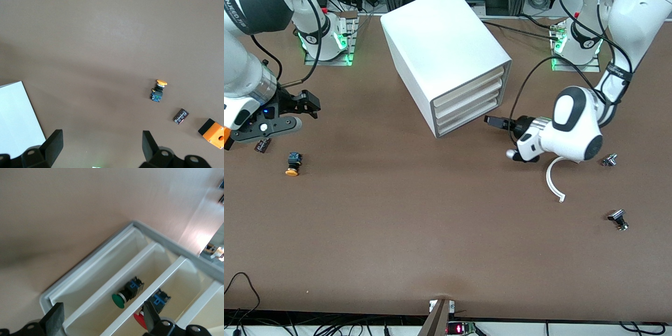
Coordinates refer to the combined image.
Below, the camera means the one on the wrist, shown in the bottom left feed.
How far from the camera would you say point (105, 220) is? 285 mm
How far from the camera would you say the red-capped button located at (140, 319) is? 253 mm
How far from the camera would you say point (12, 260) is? 212 mm
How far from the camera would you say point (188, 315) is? 226 mm
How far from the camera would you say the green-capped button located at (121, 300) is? 301 mm
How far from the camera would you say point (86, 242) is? 288 mm
